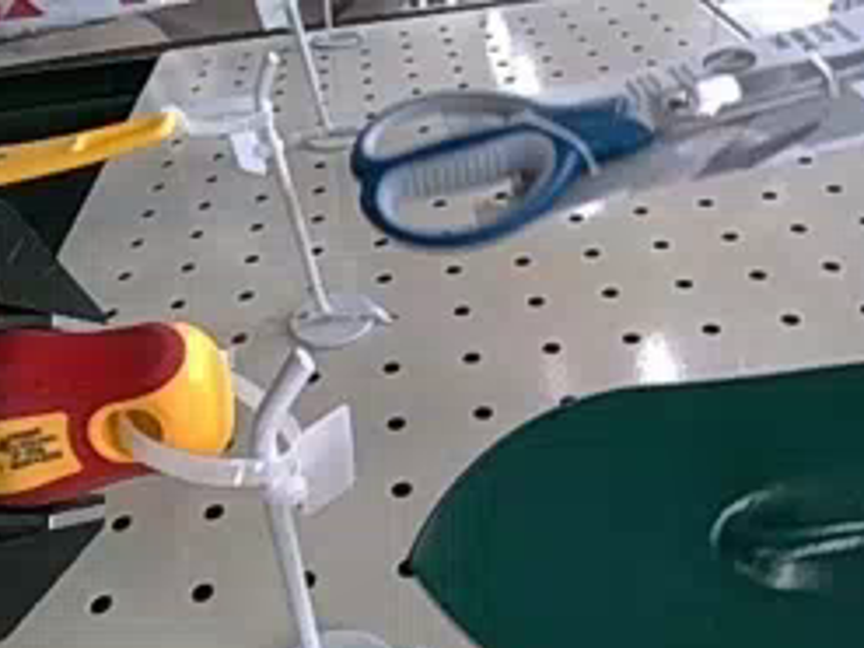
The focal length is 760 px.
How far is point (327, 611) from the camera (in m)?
0.204
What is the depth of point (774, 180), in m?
0.350
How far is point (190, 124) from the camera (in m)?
0.237
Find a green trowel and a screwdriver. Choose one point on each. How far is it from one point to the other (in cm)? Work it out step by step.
Green trowel: at (778, 562), depth ≈ 11.4 cm
Screwdriver: at (33, 418), depth ≈ 11.9 cm
Offset across the image ≈ 11.7 cm
Depth offset = 11.9 - 11.4 = 0.5 cm
Straight-line distance = √(offset across the image² + depth offset²) = √(11.7² + 0.5²) = 11.7 cm
